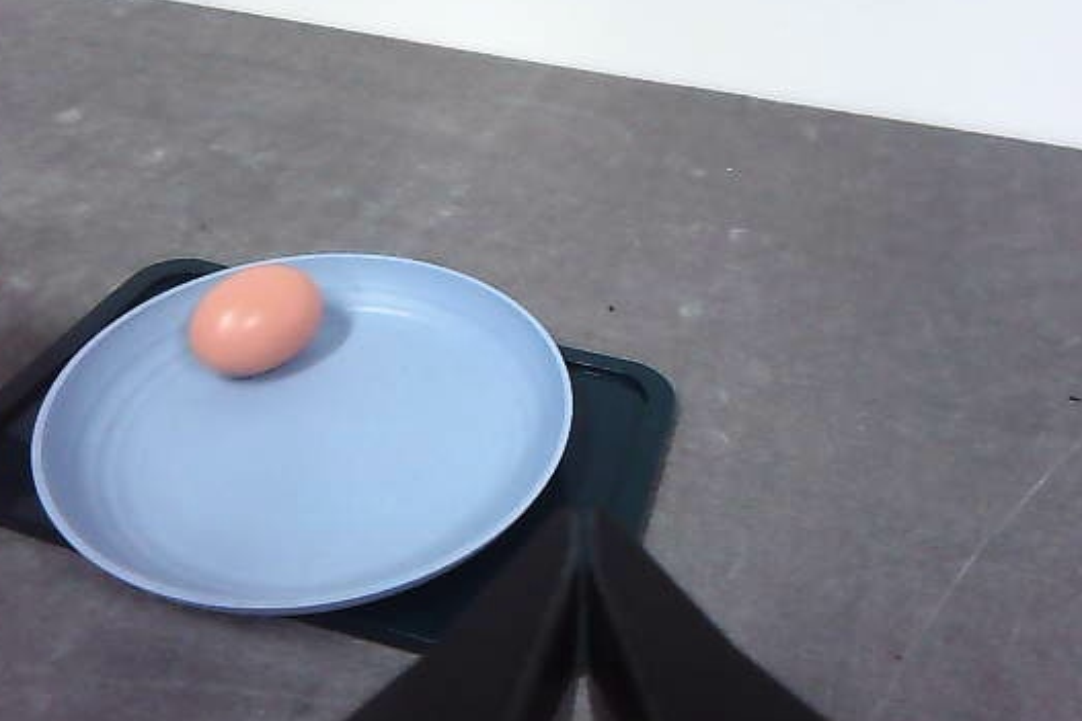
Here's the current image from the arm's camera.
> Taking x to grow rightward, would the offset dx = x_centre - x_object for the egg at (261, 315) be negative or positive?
Positive.
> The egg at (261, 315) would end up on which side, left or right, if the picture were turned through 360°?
Left.
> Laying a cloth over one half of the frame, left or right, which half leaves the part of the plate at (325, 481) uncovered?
Right.
